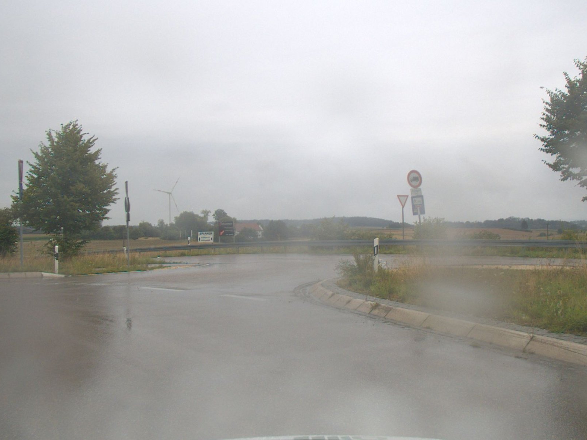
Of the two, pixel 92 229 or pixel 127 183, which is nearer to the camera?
pixel 127 183

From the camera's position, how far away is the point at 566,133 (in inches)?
628

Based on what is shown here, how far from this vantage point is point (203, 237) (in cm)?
4300

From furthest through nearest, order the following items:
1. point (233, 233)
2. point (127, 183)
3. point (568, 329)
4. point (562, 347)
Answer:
point (233, 233)
point (127, 183)
point (568, 329)
point (562, 347)

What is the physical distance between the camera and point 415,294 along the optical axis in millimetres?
10743

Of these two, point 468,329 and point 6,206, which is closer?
point 468,329

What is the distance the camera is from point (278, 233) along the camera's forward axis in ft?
142

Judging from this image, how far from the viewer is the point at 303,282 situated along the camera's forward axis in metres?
15.9

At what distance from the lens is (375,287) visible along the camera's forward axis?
12.2m

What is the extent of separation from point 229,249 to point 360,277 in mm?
29083

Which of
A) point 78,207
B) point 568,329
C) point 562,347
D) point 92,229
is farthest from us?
point 92,229

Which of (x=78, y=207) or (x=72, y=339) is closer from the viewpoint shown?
(x=72, y=339)

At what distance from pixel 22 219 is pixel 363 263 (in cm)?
1239

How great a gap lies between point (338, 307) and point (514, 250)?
66.6 ft

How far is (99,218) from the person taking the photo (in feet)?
93.4

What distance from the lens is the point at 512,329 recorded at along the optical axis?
752 cm

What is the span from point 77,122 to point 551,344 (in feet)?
85.6

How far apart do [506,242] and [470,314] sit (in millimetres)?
21609

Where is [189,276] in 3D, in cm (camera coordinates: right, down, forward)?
(-334, 174, 1921)

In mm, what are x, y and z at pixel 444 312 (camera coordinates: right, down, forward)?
(2308, 1355, 9027)

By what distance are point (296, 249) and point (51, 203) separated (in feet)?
51.8

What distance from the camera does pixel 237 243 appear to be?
136ft

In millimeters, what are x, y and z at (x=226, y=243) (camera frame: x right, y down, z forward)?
(-4750, 1596, 42010)
